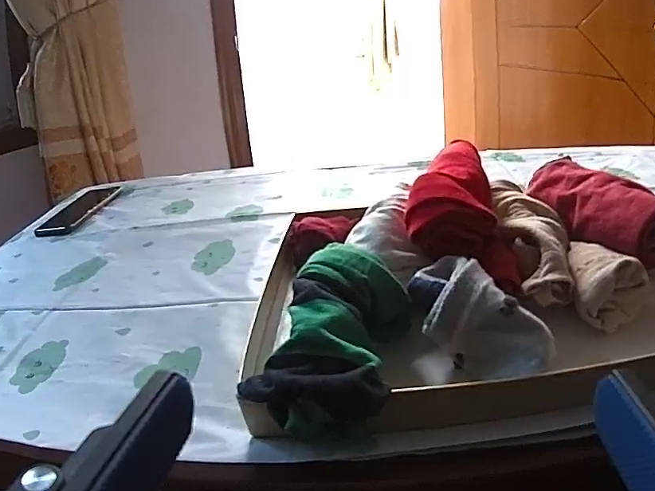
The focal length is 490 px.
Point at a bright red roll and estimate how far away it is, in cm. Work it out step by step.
Position in the image: (454, 202)
Endpoints: (412, 243), (496, 212)
Size in the image = sqrt((496 - 412)^2 + (243 - 212)^2) = 90 px
Physical size ≈ 5.7 cm
Depth = focal length * physical size / size in the image = 490 * 5.7 / 90 = 31.0 cm
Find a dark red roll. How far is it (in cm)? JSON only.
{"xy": [605, 210], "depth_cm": 32.2}
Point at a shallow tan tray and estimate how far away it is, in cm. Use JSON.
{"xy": [486, 397], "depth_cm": 22.7}
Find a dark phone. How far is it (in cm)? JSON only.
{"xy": [77, 211], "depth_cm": 57.9}
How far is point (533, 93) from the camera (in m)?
1.263
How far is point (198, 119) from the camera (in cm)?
114.9
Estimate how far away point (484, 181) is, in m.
0.353
